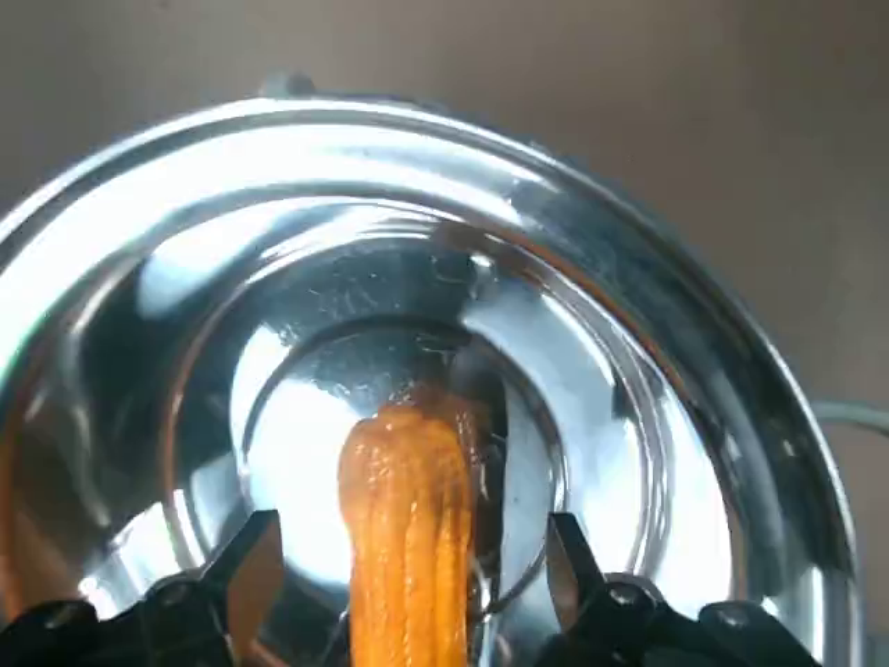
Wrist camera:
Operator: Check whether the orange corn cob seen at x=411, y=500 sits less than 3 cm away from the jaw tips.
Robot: Yes.
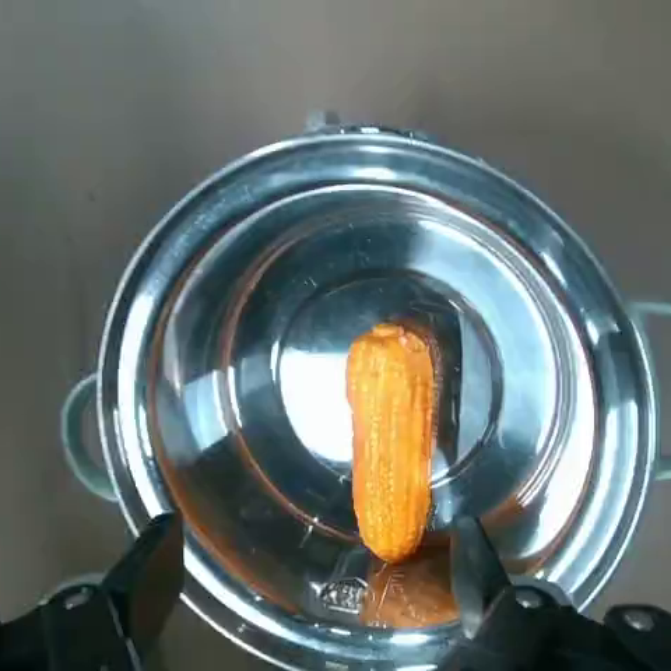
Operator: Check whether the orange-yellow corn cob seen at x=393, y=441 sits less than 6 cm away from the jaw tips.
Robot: No.
